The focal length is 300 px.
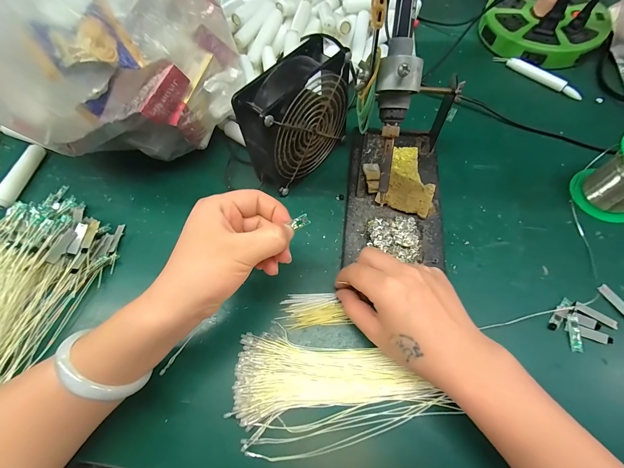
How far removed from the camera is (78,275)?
29.4cm

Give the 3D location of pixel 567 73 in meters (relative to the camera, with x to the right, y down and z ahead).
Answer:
(0.343, -0.216, 0.397)

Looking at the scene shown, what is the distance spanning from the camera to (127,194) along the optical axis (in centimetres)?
35.3

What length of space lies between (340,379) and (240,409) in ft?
0.279

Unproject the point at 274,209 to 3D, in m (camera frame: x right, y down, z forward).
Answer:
(-0.029, -0.019, 0.229)

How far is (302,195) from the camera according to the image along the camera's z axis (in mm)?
346

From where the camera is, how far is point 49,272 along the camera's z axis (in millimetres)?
283

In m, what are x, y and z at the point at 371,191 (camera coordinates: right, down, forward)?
(0.065, -0.046, 0.322)

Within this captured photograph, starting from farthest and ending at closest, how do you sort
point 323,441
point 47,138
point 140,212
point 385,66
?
point 140,212
point 47,138
point 323,441
point 385,66

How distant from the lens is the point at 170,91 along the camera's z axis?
10.98 inches

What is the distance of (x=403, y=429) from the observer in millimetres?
241

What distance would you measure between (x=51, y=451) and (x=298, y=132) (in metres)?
0.313

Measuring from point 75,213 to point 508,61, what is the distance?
56.3cm

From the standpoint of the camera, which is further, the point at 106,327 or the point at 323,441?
the point at 323,441

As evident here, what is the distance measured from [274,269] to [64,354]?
15.0 cm

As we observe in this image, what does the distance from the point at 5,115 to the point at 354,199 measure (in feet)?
1.012

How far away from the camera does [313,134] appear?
12.11 inches

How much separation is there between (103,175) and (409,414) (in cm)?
42.3

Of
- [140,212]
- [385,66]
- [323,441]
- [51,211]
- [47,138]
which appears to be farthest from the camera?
[140,212]

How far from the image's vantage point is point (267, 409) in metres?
0.240

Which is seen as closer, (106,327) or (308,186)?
(106,327)

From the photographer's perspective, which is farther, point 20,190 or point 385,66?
point 20,190

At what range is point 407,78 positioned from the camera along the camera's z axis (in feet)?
0.636
